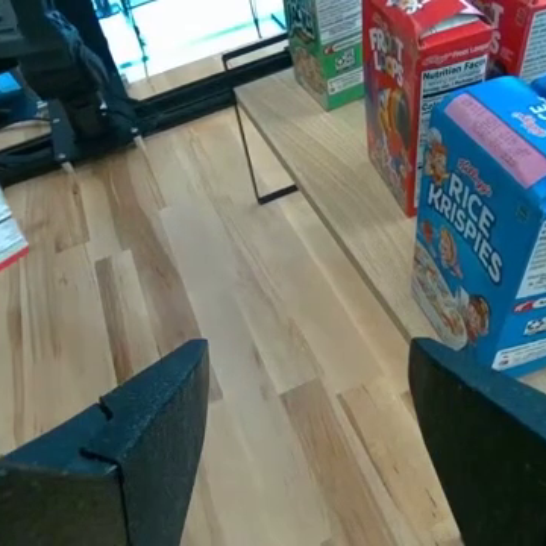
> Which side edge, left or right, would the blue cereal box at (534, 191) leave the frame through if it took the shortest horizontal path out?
right
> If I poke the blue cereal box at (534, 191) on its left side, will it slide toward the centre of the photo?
no
